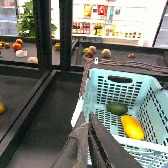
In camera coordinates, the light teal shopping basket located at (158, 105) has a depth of 0.501m.
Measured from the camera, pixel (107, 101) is 0.681m away.
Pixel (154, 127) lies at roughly 0.490m from the camera.
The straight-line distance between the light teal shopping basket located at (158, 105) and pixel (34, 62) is 0.808m.
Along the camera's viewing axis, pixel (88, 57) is 1.286m out.
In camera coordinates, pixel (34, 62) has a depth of 0.979m.
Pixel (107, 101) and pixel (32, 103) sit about 0.349m from each other.
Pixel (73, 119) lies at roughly 0.366m from the camera.
